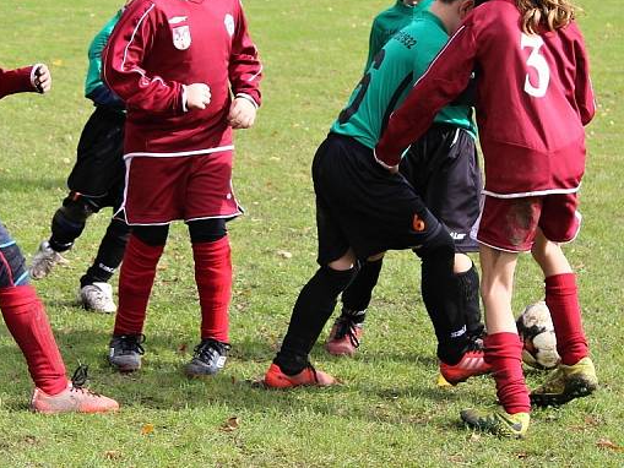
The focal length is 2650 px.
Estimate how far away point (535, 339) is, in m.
11.016
